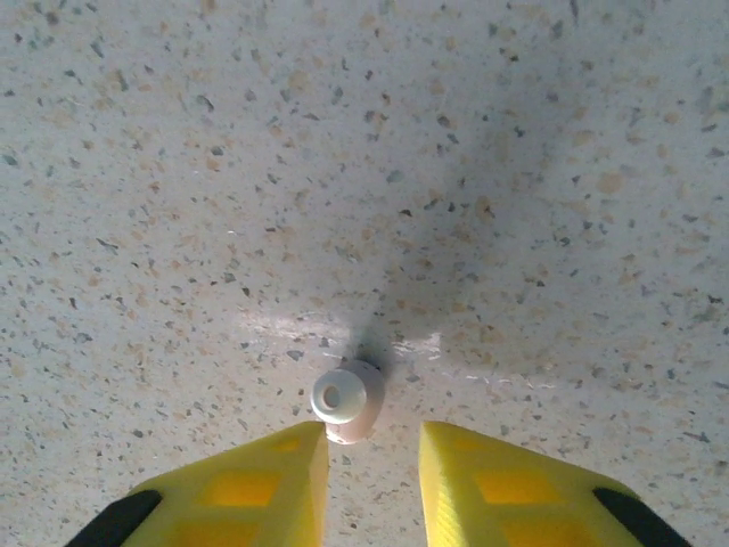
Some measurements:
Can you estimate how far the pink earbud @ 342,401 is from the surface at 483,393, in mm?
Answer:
About 36 millimetres
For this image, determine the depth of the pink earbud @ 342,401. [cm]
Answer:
About 9.8 centimetres
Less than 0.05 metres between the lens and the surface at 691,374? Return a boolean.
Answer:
False
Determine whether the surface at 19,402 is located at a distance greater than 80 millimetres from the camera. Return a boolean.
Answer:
True
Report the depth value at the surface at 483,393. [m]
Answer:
About 0.109 metres
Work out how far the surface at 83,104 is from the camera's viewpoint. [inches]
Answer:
About 4.3 inches
